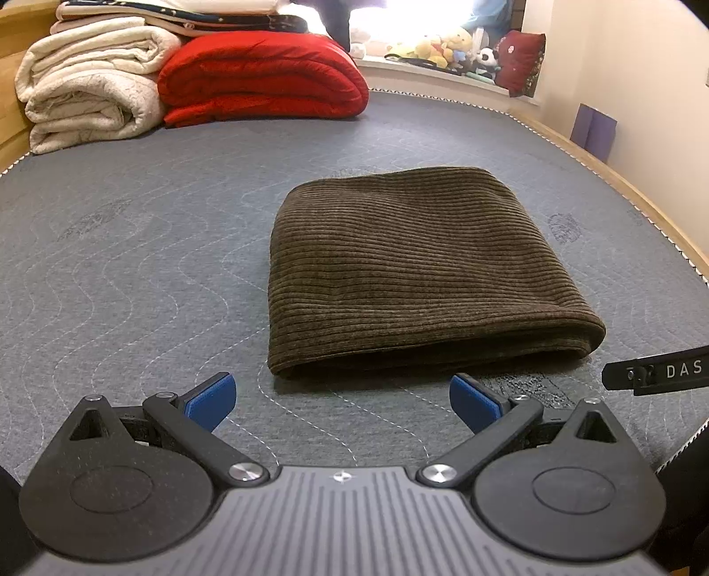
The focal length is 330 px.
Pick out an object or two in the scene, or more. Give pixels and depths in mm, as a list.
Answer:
- grey quilted mattress (133, 248): 355 mm
- brown corduroy pants (412, 266): 288 mm
- folded red blanket (262, 80): 723 mm
- dark red cushion (521, 60): 1172 mm

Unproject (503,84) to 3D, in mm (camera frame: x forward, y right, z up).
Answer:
(1308, 792, 1090)

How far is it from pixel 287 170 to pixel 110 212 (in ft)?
1.027

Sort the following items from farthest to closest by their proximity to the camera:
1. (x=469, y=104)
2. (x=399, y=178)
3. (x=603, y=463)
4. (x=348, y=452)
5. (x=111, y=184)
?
1. (x=469, y=104)
2. (x=111, y=184)
3. (x=399, y=178)
4. (x=348, y=452)
5. (x=603, y=463)

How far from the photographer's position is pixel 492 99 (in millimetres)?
1330

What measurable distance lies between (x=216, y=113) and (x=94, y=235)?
0.579 meters

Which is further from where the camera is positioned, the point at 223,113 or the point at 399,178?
the point at 223,113

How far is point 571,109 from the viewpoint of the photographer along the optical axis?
4.363ft

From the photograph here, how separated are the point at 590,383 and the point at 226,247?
43.3 centimetres

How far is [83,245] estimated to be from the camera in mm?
352

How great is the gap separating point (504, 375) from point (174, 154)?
720 mm

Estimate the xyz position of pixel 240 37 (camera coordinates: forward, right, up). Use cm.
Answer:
(64.8, -29.2, 69.5)

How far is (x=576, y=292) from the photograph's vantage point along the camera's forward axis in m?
0.294

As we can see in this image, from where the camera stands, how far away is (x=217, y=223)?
404mm

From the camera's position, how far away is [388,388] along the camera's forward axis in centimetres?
25.8

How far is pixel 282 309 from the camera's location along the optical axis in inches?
9.81

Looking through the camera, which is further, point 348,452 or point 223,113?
point 223,113

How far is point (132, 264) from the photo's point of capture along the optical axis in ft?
1.099
